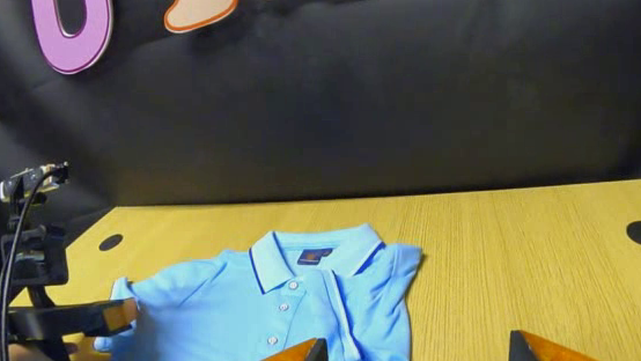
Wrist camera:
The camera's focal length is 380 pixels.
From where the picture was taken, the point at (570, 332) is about 235 mm away.
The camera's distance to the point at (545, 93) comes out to 396 mm.
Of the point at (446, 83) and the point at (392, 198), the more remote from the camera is the point at (392, 198).
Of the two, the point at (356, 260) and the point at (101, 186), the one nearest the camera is the point at (356, 260).
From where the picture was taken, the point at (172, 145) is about 572 mm away.
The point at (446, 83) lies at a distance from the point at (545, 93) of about 133 mm.
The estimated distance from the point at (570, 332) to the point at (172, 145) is 601 mm.
